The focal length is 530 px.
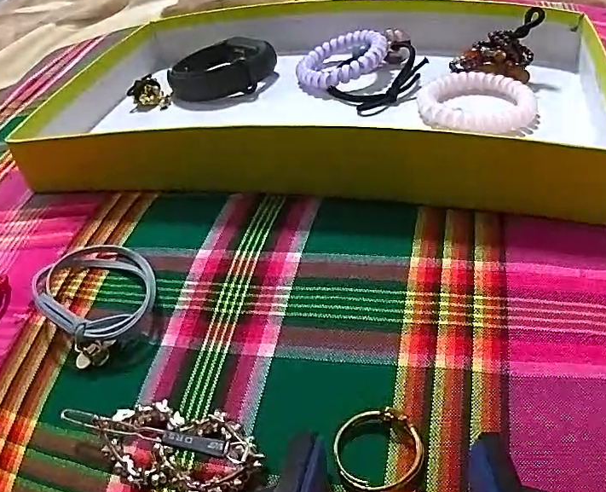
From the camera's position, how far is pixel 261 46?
0.282 m

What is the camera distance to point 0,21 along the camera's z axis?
0.843 m

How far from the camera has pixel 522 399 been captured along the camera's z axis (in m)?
0.126

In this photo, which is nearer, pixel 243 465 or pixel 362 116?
pixel 243 465

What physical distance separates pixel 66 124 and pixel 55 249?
0.100 metres

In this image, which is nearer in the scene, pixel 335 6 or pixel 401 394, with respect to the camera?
pixel 401 394

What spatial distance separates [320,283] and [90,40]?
0.422 meters

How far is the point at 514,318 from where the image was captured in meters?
0.145

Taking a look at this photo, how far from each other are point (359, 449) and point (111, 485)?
7.1cm

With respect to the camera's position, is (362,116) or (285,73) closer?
(362,116)

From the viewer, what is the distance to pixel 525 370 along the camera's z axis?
13.2cm

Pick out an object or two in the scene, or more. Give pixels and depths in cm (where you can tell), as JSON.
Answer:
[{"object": "yellow-walled tray", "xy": [311, 171], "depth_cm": 19.4}, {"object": "thin gold ring", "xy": [378, 451]}]

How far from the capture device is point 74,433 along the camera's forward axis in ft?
0.473

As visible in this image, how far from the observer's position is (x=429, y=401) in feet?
0.430

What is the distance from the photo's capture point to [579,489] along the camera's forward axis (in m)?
0.104

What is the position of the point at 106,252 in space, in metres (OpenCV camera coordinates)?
(-0.080, 0.001, 0.202)

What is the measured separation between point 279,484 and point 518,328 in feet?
0.282

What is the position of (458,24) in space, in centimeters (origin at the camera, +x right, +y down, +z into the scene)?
(8.3, -13.0, 27.3)
